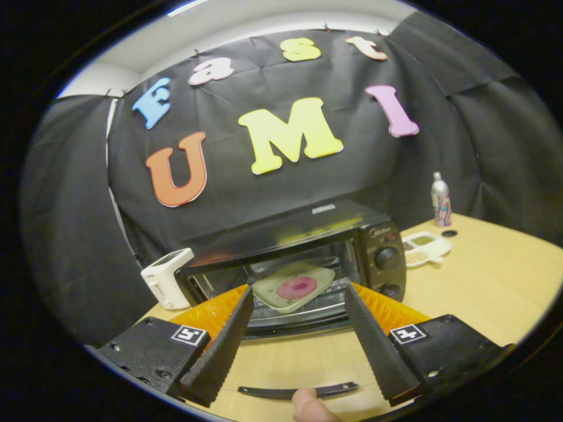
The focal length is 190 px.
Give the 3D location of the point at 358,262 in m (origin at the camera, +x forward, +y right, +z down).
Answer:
(0.241, 0.108, 0.082)

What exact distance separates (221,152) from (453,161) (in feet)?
3.308

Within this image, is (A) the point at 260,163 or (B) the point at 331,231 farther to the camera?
(A) the point at 260,163

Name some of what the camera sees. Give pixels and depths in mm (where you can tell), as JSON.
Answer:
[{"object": "plate", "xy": [295, 287]}, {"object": "white divided dish", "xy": [425, 246], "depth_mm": 393}, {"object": "upright bottle", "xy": [440, 200], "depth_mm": 440}, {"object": "oven", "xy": [295, 258]}, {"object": "toaster", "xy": [166, 278], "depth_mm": 449}]

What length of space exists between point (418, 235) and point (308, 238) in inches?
17.53

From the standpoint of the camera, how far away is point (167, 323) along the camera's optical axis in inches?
2.72

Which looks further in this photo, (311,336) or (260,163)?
(260,163)

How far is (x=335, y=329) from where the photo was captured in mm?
240

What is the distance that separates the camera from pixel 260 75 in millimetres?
621

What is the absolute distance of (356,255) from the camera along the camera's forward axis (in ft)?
0.787

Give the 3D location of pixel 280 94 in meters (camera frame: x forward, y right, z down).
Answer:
(0.627, -0.018, -0.533)

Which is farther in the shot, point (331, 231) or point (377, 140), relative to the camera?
point (377, 140)

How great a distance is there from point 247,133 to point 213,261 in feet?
1.843

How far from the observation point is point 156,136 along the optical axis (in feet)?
2.170

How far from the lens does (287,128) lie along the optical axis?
25.14 inches

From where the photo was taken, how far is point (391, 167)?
0.611 metres

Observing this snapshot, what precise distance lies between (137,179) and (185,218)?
36.4 centimetres

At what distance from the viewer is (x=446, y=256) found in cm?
31.7
